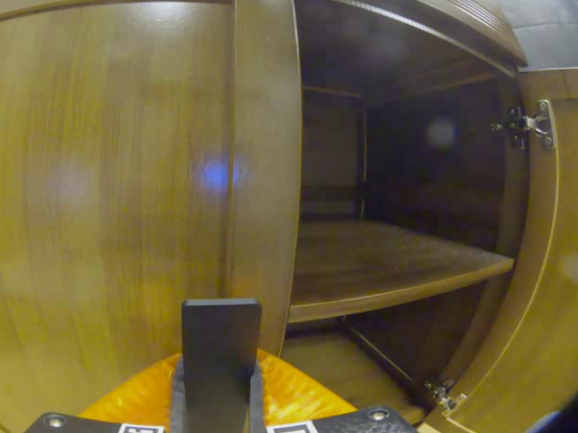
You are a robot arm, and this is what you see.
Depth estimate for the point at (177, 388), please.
about 3.6 in
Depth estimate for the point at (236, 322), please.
about 4.1 in
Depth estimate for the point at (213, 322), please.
about 4.0 in
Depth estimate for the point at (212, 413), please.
about 3.8 in
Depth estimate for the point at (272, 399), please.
about 3.4 in
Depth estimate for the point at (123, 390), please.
about 3.2 in
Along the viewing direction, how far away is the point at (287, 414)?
about 3.1 in
